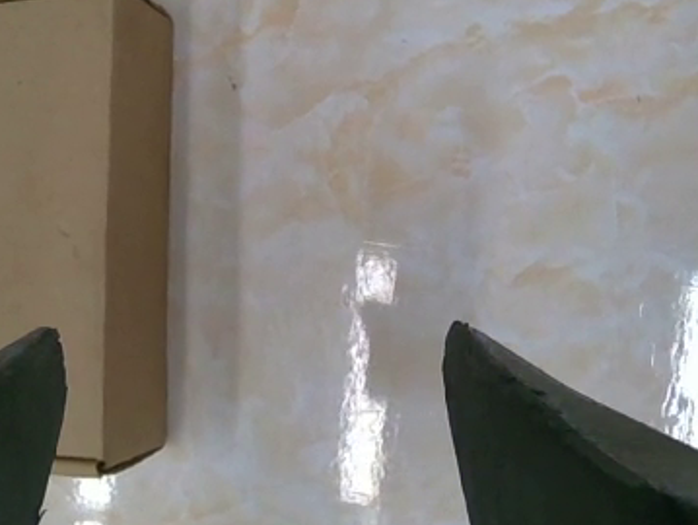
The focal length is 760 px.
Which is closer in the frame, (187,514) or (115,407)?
(115,407)

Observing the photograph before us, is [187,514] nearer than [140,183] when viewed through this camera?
No

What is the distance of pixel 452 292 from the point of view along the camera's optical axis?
0.958ft

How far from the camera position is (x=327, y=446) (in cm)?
30.0

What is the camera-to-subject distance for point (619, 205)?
0.281m

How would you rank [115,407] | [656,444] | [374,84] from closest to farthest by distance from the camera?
[656,444]
[115,407]
[374,84]

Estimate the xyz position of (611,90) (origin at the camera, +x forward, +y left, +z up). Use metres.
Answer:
(0.282, -0.094, 0.062)

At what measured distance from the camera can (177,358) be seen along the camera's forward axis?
1.029ft

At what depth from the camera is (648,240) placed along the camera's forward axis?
27.9 centimetres

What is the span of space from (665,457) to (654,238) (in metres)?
0.204

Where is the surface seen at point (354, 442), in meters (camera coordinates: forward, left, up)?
(0.298, -0.002, -0.069)

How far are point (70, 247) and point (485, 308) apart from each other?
6.06 inches

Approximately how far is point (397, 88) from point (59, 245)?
0.465ft

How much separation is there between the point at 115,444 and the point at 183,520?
0.059 m

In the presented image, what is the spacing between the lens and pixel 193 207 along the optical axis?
1.030 ft

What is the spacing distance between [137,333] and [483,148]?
14.9 centimetres

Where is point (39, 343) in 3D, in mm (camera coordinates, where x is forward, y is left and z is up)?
(127, 53, -14)

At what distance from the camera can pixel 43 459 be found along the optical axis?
12.9 cm

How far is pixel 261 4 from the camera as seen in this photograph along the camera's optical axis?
1.019ft

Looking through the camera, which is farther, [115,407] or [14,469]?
[115,407]

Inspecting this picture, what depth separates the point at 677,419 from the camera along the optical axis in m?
0.275

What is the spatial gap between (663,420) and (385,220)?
120 mm

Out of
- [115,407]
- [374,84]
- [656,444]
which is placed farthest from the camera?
[374,84]
